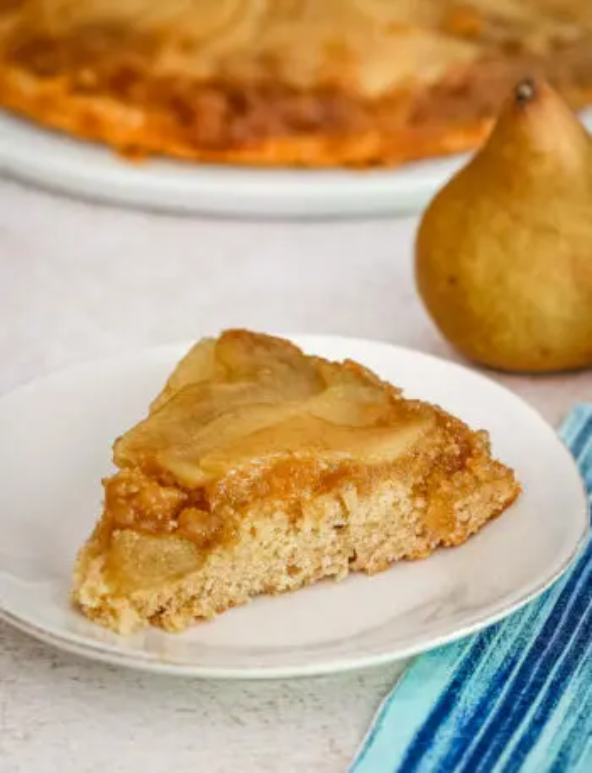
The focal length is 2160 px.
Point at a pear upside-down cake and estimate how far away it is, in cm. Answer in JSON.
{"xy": [276, 486], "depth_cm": 56.0}
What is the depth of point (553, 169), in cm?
68.7
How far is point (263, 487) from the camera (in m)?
0.559
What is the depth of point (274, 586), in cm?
56.3
